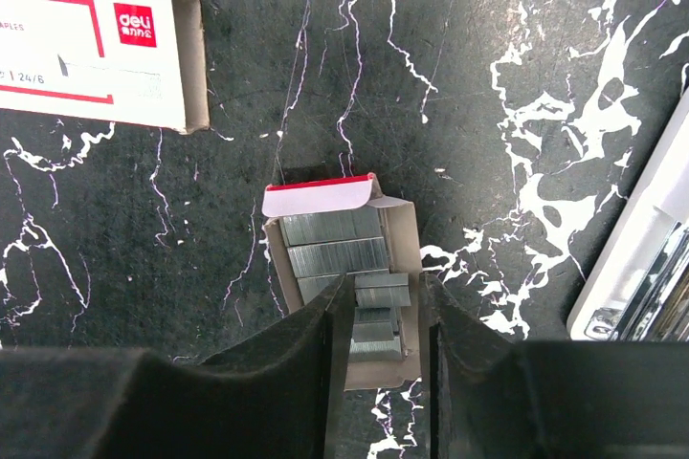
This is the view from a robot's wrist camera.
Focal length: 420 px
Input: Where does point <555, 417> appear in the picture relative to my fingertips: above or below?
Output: below
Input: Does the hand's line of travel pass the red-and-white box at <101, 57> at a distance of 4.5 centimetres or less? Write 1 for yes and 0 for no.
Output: 0
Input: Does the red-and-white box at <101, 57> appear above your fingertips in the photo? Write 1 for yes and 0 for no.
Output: 1
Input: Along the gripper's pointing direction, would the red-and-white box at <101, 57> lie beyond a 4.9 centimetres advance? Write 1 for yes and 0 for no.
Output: 0
